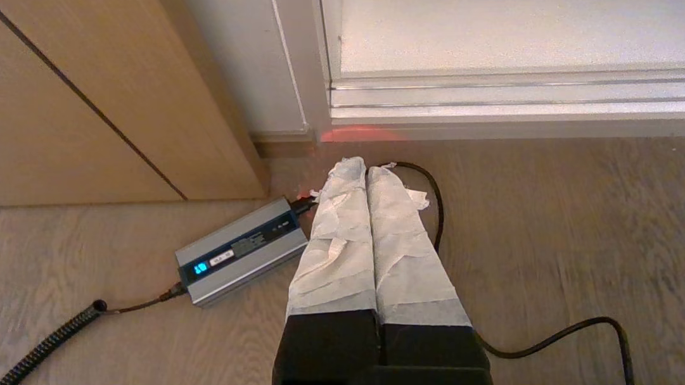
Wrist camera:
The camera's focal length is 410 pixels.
Estimate depth: the spot at <153, 273>. In cm, please. Roughly is fine. Answer in JSON. Answer: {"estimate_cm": 76}
Estimate depth: the spot at <121, 80>. In cm, please. Roughly is fine. Answer in JSON. Answer: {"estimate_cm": 47}
Estimate depth: the spot at <99, 115>. In cm, please. Roughly is fine. Answer in JSON. Answer: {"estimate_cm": 53}
Estimate depth: the spot at <581, 294>. In cm, please. Roughly is fine. Answer in JSON. Answer: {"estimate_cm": 71}
Estimate depth: the spot at <63, 377>. In cm, please. Roughly is fine. Answer in JSON. Answer: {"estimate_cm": 69}
Estimate depth: the spot at <602, 86>. In cm, please. Roughly is fine. Answer in JSON. Answer: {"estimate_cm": 78}
The spot at <0, 37> is how far from the camera in cm? Roughly is fine. Answer in JSON. Answer: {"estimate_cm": 41}
Tell me how far it is between the spot at <99, 115> and the spot at <0, 37>. In cm, please. Roughly is fine. Answer in JSON. Answer: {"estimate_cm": 14}
